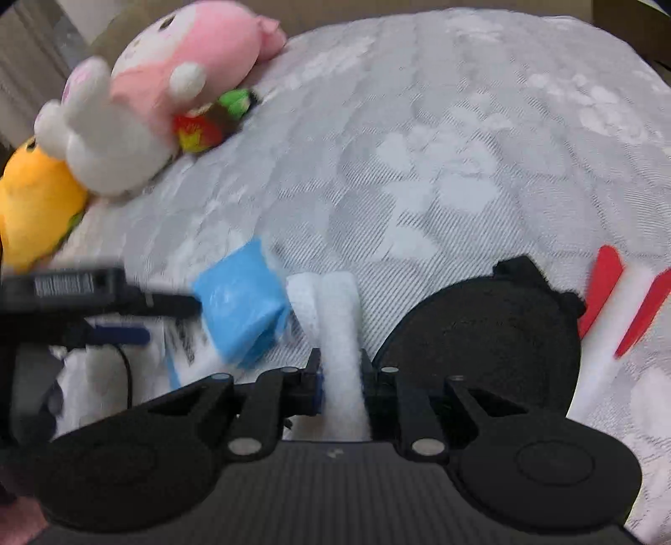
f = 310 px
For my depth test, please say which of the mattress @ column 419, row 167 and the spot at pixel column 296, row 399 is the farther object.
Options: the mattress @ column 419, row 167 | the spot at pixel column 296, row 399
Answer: the mattress @ column 419, row 167
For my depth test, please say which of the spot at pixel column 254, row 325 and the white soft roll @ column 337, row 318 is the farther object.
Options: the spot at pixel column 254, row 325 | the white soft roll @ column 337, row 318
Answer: the spot at pixel column 254, row 325
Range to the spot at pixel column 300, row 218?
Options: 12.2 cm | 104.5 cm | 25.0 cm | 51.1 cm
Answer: 25.0 cm
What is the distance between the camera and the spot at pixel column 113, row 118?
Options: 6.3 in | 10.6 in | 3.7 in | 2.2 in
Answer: 10.6 in
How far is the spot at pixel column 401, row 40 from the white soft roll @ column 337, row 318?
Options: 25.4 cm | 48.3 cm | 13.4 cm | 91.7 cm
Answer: 48.3 cm
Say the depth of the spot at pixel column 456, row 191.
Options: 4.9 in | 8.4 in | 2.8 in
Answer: 8.4 in
